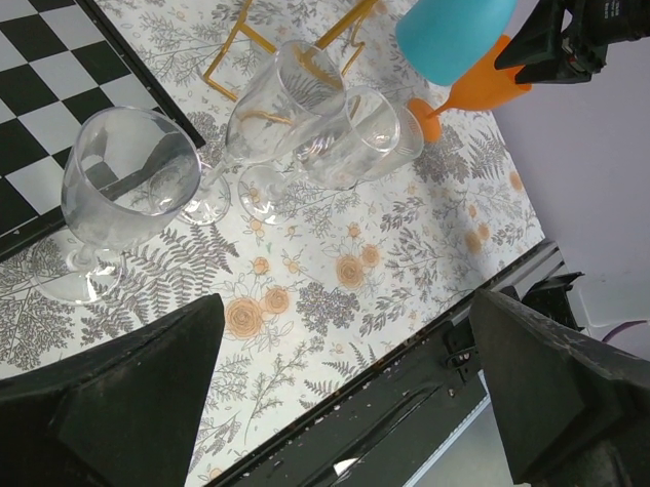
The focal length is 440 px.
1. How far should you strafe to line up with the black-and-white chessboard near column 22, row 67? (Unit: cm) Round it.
left by 26 cm
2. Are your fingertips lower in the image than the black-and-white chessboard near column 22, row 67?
yes
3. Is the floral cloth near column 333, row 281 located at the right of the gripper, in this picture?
no
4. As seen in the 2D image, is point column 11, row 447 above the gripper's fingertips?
no
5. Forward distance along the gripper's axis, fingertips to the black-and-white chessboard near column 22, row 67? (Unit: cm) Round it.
around 25 cm
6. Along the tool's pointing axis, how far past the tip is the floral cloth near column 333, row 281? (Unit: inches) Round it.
around 8 in
